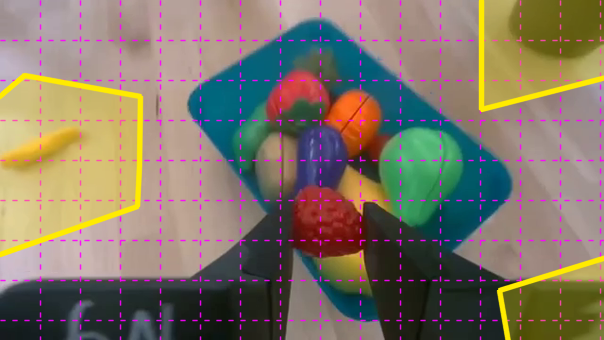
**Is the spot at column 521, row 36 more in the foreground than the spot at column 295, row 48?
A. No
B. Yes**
A

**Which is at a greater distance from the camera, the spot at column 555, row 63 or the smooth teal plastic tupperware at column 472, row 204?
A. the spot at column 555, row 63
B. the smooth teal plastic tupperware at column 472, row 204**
A

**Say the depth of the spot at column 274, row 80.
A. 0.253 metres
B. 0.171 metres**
A

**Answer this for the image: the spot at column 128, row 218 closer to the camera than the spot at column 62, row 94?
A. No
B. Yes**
B

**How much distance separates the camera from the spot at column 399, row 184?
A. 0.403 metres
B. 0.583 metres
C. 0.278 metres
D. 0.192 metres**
D

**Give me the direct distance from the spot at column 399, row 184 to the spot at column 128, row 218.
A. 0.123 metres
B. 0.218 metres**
B

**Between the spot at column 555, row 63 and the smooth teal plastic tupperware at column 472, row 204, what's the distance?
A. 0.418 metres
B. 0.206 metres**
B

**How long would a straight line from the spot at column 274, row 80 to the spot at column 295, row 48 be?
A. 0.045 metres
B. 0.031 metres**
B

